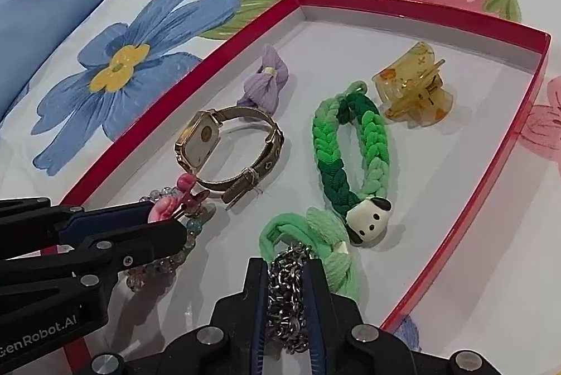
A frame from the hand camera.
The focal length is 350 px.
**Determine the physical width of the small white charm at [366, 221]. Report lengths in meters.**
0.021

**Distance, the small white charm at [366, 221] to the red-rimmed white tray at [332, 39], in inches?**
6.3

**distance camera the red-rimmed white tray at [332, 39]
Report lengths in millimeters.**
240

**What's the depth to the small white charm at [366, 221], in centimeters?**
13.4

